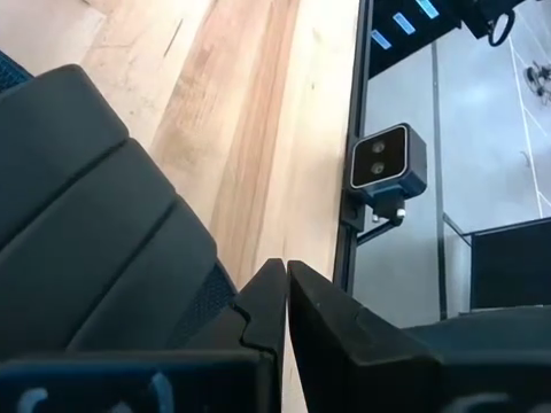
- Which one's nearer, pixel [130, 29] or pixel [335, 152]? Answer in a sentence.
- Looking at pixel [130, 29] and pixel [335, 152], the camera sits closer to pixel [130, 29].
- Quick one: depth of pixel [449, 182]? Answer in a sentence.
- Measured from the camera, pixel [449, 182] is 228.4 centimeters away.
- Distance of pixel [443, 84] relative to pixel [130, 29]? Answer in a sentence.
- Taking depth into account, pixel [130, 29] and pixel [443, 84] are 280.3 centimeters apart.
